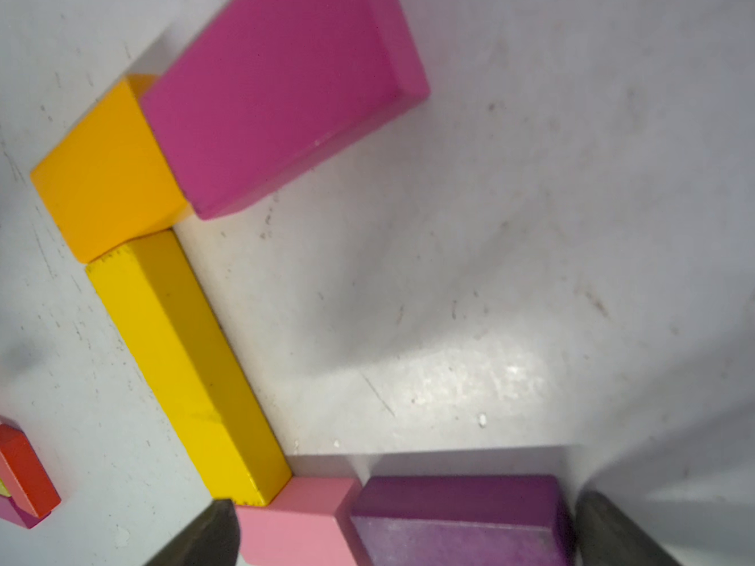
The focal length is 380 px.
Operator: What's the planar correction from the current tool axis to the purple block seen at (470, 538)? (Unit: cm)
Robot: right by 1.6, down by 0.6
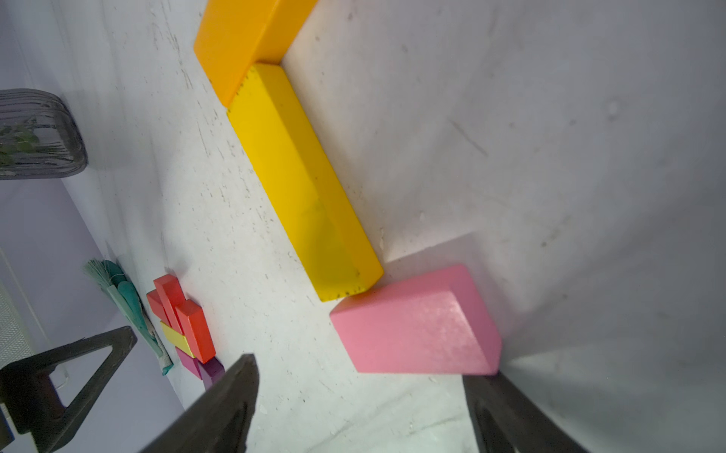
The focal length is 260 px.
Operator: What's the planar correction from the current tool axis to the light pink block seen at (419, 324)? (Unit: cm)
Robot: right by 2.0, up by 2.1
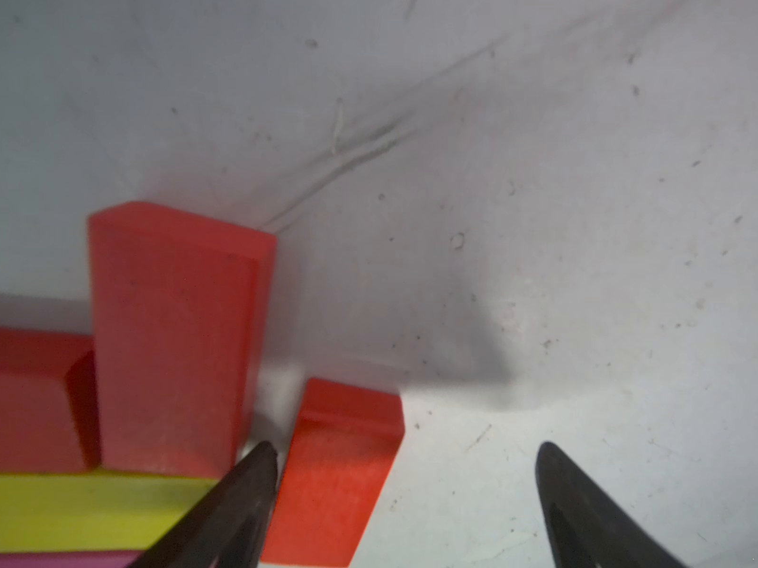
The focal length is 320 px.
Operator: What's the planar correction from the current tool axis to the red block seen at (349, 427)? (Unit: cm)
Robot: left by 1.6, up by 1.8
